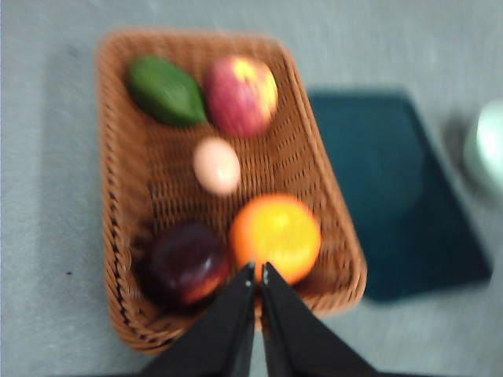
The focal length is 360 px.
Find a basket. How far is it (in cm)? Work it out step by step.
Position in the image: (152, 192)
Edge pixels: (102, 199), (323, 148)
Size in the image = sqrt((323 - 102)^2 + (199 - 148)^2) = 227 px
Real size: about 20.1 cm
Distance from the camera = focal length * real size / size in the image = 360 * 20.1 / 227 = 31.9 cm
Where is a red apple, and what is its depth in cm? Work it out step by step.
Position in the image: (240, 84)
Edge pixels: (240, 56), (240, 136)
Size in the image = 136 - 56 = 80 px
Real size: about 8.0 cm
Distance from the camera = focal length * real size / size in the image = 360 * 8.0 / 80 = 36.0 cm
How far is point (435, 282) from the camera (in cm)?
37.8
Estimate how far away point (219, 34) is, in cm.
38.0
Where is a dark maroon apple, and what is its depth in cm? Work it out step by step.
Position in the image: (185, 265)
Edge pixels: (152, 298), (214, 235)
Size in the image = sqrt((214 - 152)^2 + (298 - 235)^2) = 88 px
Real size: about 6.4 cm
Distance from the camera = focal length * real size / size in the image = 360 * 6.4 / 88 = 26.2 cm
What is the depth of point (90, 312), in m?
0.294
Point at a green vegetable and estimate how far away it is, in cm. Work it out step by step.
Position in the image: (163, 89)
Edge pixels: (152, 116), (181, 70)
Size in the image = sqrt((181 - 152)^2 + (116 - 70)^2) = 54 px
Real size: about 5.3 cm
Distance from the camera = focal length * real size / size in the image = 360 * 5.3 / 54 = 35.3 cm
